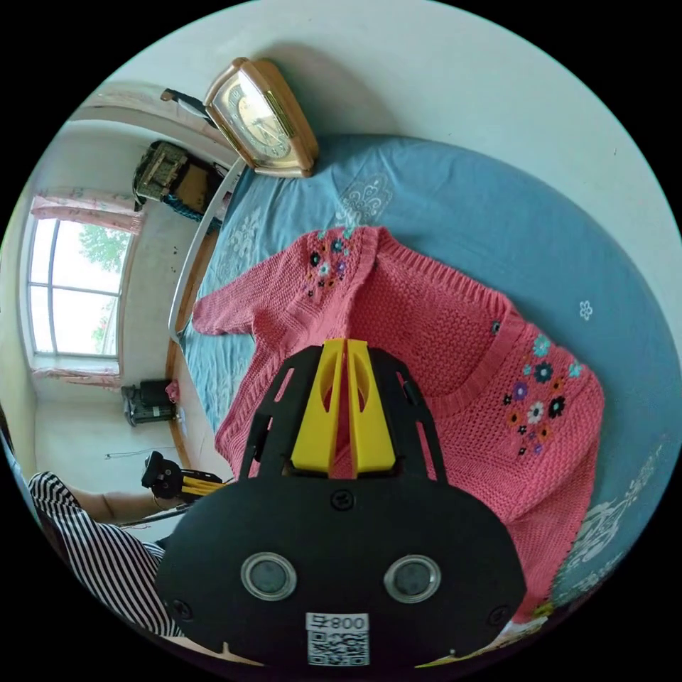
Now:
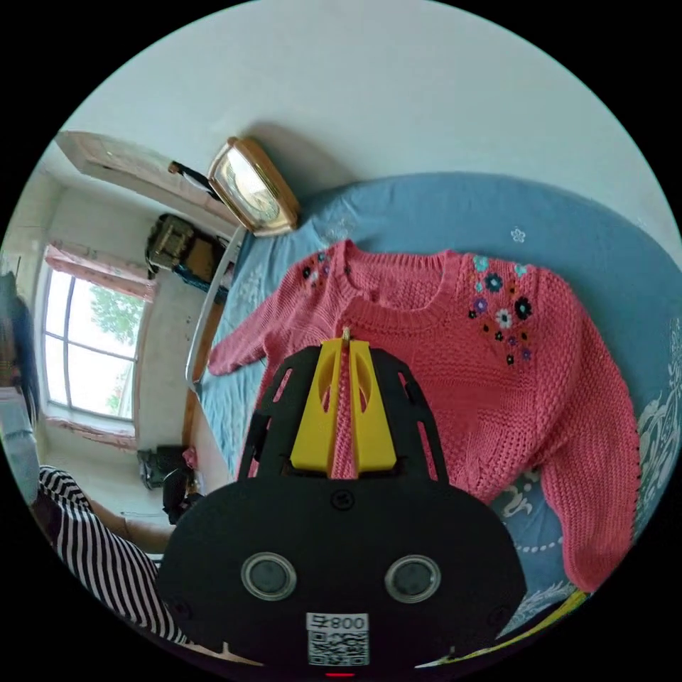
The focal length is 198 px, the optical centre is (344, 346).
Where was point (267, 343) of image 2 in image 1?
[260, 321]
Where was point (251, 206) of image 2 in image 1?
[254, 138]
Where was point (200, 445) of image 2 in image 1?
[183, 380]
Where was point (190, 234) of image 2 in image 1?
[183, 161]
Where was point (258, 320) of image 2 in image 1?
[249, 287]
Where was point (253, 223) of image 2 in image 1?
[256, 158]
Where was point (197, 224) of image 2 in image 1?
[192, 150]
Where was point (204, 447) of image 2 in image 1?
[187, 384]
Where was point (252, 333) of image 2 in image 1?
[241, 300]
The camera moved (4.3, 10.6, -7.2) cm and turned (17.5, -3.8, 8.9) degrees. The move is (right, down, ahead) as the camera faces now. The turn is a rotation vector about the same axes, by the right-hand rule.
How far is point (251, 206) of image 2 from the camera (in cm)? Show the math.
Same point in image 1: (254, 138)
Lens distortion: too large to triangulate
Depth by eye ≈ 58.2 cm
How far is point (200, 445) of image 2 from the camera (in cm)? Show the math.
Same point in image 1: (183, 380)
Lens distortion: too large to triangulate
Depth by eye ≈ 243.0 cm
